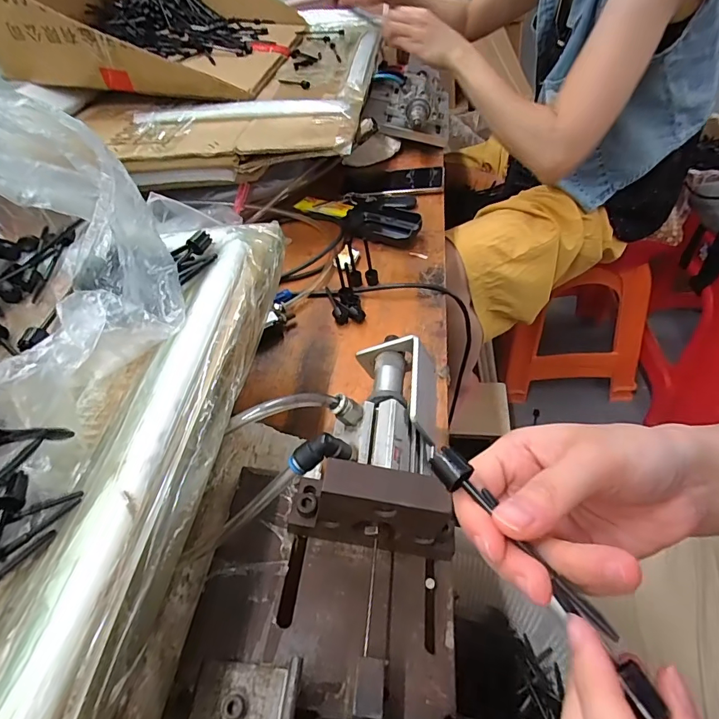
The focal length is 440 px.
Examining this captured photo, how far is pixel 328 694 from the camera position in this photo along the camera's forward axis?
0.792 ft

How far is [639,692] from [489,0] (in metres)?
1.076

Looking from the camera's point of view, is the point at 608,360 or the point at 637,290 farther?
the point at 608,360

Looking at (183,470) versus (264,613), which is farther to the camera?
(264,613)

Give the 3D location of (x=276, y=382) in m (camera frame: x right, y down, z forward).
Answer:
(-0.084, 0.021, 0.442)

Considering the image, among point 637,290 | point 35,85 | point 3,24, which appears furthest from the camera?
point 637,290

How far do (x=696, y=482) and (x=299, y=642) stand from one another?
0.220m

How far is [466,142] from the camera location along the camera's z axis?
142.7 centimetres

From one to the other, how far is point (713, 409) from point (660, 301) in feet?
1.288

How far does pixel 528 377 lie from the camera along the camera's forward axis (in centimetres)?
116.1

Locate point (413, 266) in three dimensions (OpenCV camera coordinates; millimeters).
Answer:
(66, -117, 533)

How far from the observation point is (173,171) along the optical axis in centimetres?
60.9

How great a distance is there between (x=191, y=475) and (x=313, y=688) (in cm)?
12.8

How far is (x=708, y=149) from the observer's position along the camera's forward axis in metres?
1.179

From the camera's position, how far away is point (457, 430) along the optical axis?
98.3 cm

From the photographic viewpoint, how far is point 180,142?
1.894 feet

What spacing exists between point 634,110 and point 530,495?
71.1cm

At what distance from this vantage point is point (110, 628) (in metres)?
0.178

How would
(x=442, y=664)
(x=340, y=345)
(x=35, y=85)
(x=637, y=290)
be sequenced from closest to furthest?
(x=442, y=664) < (x=340, y=345) < (x=35, y=85) < (x=637, y=290)

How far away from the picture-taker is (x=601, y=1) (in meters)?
0.553

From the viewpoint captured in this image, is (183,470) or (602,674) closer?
(602,674)

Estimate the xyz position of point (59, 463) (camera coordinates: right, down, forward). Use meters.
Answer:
(-0.160, 0.054, 0.238)

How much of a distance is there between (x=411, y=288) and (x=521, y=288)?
13.06 inches
